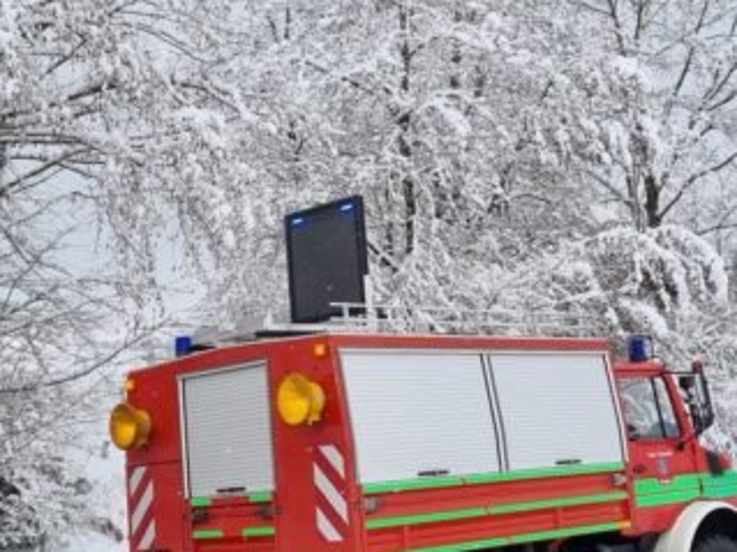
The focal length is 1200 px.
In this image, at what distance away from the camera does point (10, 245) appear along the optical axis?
43.8 ft

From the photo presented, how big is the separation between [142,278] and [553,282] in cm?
753

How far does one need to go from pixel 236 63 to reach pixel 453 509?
22.3 feet

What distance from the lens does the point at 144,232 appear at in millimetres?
12221

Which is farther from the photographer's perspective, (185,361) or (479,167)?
(479,167)

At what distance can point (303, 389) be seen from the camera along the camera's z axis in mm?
7352

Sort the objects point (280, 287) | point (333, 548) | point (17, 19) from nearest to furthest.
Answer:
point (333, 548) → point (17, 19) → point (280, 287)

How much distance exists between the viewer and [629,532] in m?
9.12

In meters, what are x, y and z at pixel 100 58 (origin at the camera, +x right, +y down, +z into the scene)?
(-2.45, -1.98, 10.84)

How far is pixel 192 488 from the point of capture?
322 inches

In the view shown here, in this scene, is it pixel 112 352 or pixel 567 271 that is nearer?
pixel 112 352

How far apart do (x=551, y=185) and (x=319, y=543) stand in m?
12.8

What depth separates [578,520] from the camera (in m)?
8.73

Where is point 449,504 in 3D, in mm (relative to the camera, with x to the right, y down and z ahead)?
(515, 1464, 7787)

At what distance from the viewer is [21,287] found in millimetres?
13216

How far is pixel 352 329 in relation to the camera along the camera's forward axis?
805cm

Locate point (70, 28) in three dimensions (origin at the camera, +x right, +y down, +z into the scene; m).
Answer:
(-2.70, -2.24, 10.72)

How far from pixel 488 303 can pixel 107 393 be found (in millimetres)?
5898

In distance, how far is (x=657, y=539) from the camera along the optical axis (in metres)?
9.53

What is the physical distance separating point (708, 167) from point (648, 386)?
1290 cm

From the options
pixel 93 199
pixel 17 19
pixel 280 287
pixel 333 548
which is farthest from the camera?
pixel 280 287

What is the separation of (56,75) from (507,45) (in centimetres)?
702

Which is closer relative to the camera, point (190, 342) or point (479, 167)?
point (190, 342)
